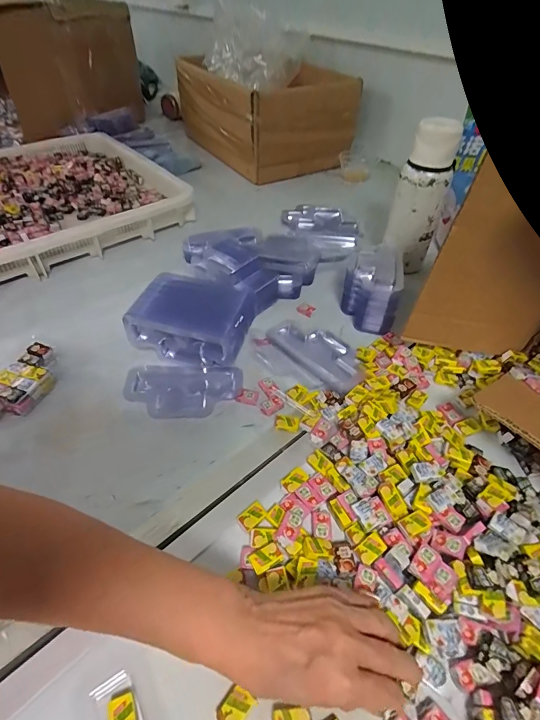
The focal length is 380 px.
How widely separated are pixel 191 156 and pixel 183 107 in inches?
11.28

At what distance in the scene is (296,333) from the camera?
0.54 m

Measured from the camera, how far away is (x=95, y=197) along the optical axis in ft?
2.46

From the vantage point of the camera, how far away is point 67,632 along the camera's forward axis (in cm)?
30.1

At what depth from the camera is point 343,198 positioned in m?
0.95

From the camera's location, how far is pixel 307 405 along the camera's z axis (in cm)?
44.7

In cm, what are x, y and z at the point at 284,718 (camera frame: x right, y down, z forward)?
(1.0, 24.7, 26.3)

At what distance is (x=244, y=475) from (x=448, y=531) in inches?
7.77

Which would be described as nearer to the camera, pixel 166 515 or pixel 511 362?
pixel 166 515

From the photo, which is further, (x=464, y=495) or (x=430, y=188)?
(x=430, y=188)

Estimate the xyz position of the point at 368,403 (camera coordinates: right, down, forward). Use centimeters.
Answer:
(11.4, 5.1, 44.1)

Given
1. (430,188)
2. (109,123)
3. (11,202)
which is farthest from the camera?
(109,123)

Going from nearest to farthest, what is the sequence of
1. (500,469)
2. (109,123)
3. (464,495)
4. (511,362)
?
(464,495) < (500,469) < (511,362) < (109,123)

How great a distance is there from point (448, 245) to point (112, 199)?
2.148 ft

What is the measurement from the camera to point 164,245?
0.75 meters

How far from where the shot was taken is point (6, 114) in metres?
1.08

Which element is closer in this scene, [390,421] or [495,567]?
[495,567]

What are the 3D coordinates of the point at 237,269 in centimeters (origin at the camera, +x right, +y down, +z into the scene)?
(-4.7, -13.3, 55.8)

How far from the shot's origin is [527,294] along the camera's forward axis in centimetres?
40.9

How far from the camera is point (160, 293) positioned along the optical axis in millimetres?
490

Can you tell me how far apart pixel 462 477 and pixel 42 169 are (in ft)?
3.10

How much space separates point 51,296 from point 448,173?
642mm

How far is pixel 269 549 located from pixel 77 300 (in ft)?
1.62
